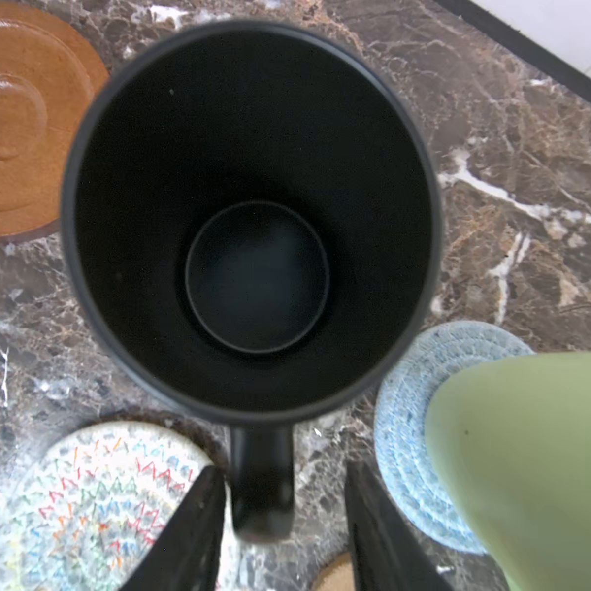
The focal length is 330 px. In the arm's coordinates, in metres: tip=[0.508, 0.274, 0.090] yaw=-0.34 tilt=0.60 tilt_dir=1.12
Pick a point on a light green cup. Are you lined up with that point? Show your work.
Light green cup: at (554, 449)
Spot straight below the gripper: (281, 482)
Gap right in the picture ≈ 0.069 m
Gap up in the picture ≈ 0.012 m
Picture right, in the arm's axes = (cos(yaw), sin(yaw)) = (cos(-0.34), sin(-0.34)) = (0.943, -0.333)
Picture up, in the arm's axes = (-sin(yaw), cos(yaw)) = (0.333, 0.943)
Move = gap right · picture right + gap up · picture up = 0.069 · (0.943, -0.333) + 0.012 · (0.333, 0.943) = (0.069, -0.012) m
New position = tip + move = (0.508, 0.274) + (0.069, -0.012) = (0.577, 0.262) m
Length of the move = √(0.069² + (-0.012)²) = 0.070 m
Lined up (within 0.02 m)? 0.070 ≥ 0.02, so no
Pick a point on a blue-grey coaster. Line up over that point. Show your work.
Blue-grey coaster: at (411, 409)
Spot straight below the gripper: (281, 482)
Gap right in the picture ≈ 0.070 m
Gap up in the picture ≈ 0.005 m
Picture right, in the arm's axes = (cos(yaw), sin(yaw)) = (cos(-0.34), sin(-0.34)) = (0.943, -0.333)
Picture up, in the arm's axes = (-sin(yaw), cos(yaw)) = (0.333, 0.943)
Move = gap right · picture right + gap up · picture up = 0.070 · (0.943, -0.333) + 0.005 · (0.333, 0.943) = (0.068, -0.019) m
New position = tip + move = (0.508, 0.274) + (0.068, -0.019) = (0.576, 0.255) m
Length of the move = √(0.068² + (-0.019)²) = 0.071 m
Already lined up (within 0.02 m)? 0.071 ≥ 0.02, so no
